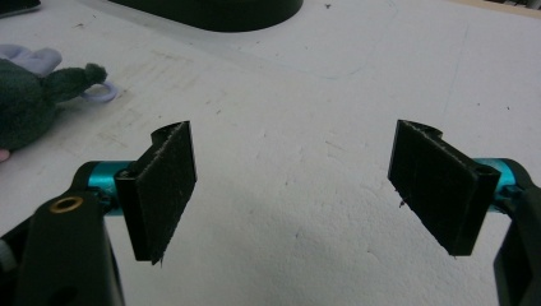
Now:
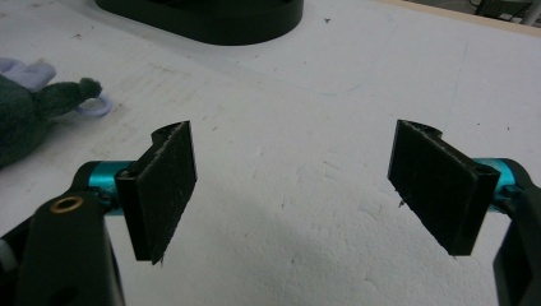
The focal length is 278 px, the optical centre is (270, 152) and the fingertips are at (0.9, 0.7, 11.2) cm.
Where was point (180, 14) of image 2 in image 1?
[181, 2]
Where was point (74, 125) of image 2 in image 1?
[81, 111]
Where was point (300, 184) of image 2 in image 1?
[303, 163]
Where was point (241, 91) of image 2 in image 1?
[244, 76]
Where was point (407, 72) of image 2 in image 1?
[408, 55]
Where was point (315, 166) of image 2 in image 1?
[318, 146]
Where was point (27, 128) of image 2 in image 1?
[36, 112]
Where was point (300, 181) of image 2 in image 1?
[303, 161]
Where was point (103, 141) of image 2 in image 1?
[109, 126]
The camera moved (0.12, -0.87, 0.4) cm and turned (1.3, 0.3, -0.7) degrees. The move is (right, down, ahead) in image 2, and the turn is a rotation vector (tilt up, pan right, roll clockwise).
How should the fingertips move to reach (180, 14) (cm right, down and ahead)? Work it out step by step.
In image 1: (181, 2)
Lens distortion: small
Corrected for the turn = (181, 2) rotated by (-1.3, -0.3, 0.7) degrees = (182, 9)
Parallax in y = 9 - 14 = -5 px, too small to triangulate
Estimated depth ≈ 27.7 cm
Right of the camera ≈ -9.0 cm
Down from the camera ≈ -13.9 cm
Offset = (right, down, depth) - fingertips = (-9.0, -13.9, 27.7) - (0.9, 0.7, 11.2) = (-9.9, -14.6, 16.5) cm
Between the fingers? no
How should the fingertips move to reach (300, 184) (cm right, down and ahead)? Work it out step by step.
In image 1: (303, 163)
Lens distortion: small
Corrected for the turn = (303, 163) rotated by (-1.3, -0.3, 0.7) degrees = (301, 170)
Parallax in y = 170 - 184 = -14 px
Pixels from centre = 170 - 152 = 18 px
Depth = (focal length · move down - pixels from centre · move ahead) / parallax = (278 · (-0.87) - 18 · 0.4) / (-14) = (-241.86 - 7.2) / (-14) = -249.06 / (-14) = 17.8 cm
Right of the camera = (x - centre x) · depth / focal length = (300 - 270) · 17.8 / 278 = 1.9 cm
Down from the camera = (y - centre y) · depth / focal length = (184 - 152) · 17.8 / 278 = 2.0 cm
Offset = (right, down, depth) - fingertips = (1.9, 2.0, 17.8) - (0.9, 0.7, 11.2) = (1.0, 1.3, 6.6) cm
Between the fingers? no
